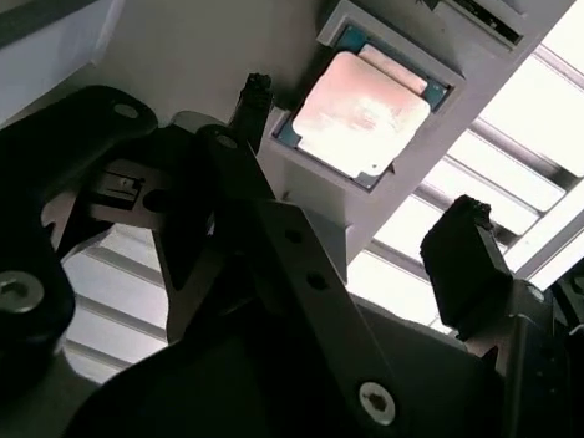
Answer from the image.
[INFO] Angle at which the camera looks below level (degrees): 53
